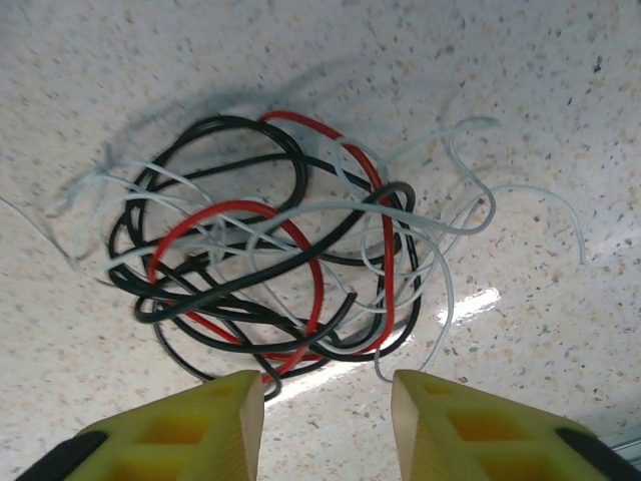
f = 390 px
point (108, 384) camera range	20.4 cm.
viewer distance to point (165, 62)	17.2 cm.
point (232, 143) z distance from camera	17.6 cm.
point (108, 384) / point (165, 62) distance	16.3 cm.
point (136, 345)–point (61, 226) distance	6.9 cm.
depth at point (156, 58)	17.3 cm.
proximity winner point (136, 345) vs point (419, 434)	Point (419, 434).
